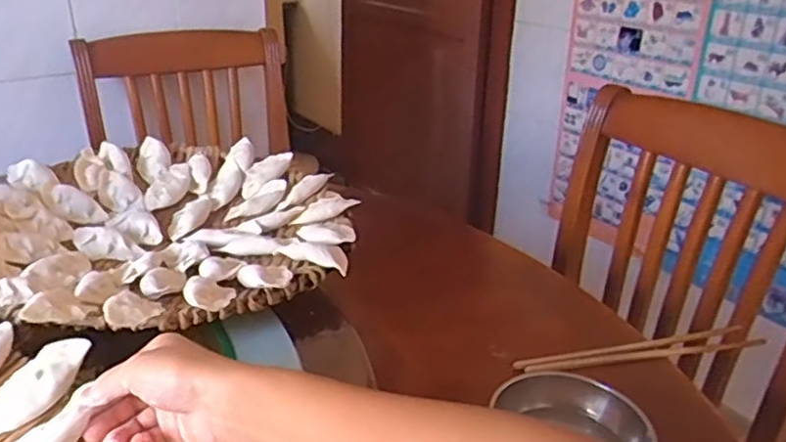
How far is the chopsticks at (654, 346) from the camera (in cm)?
64.0
